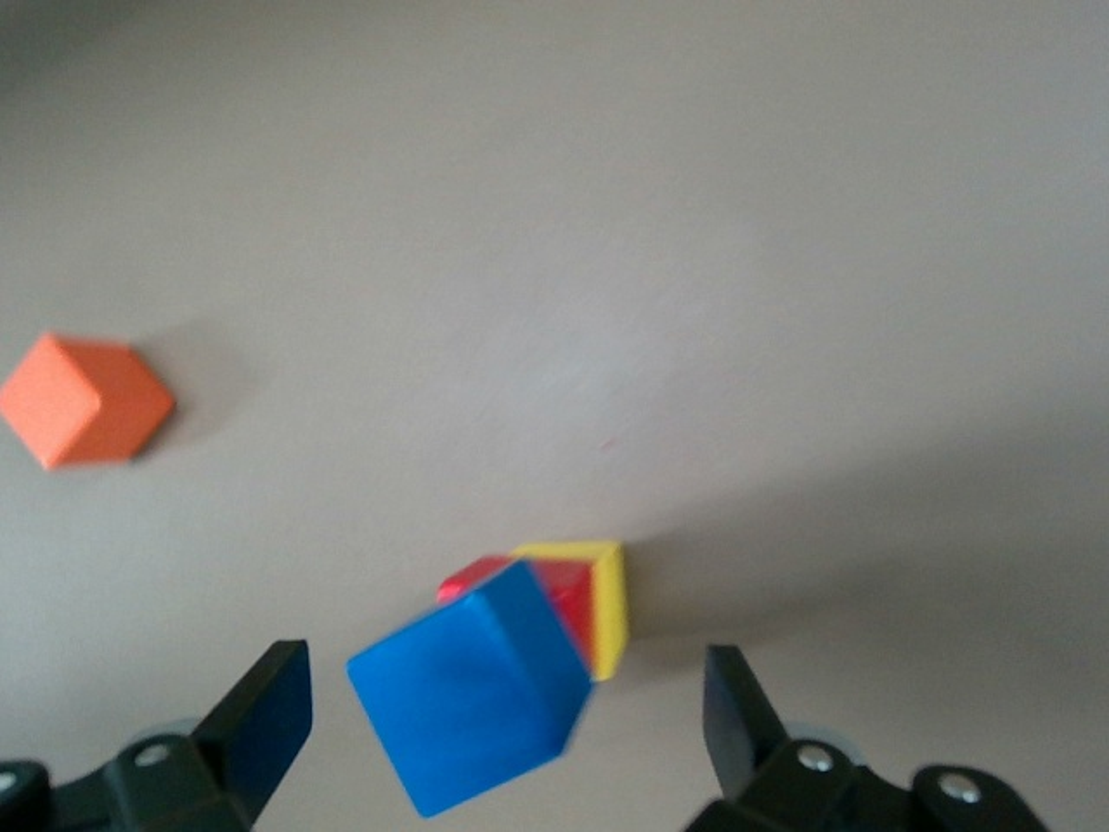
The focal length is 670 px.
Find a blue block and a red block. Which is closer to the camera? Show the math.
Blue block: at (475, 692), depth ≈ 16.9 cm
Red block: at (567, 579), depth ≈ 24.8 cm
Comparison: 16.9 < 24.8
Answer: blue block
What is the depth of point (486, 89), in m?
0.343
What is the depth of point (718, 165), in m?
0.317
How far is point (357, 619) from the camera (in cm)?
36.2
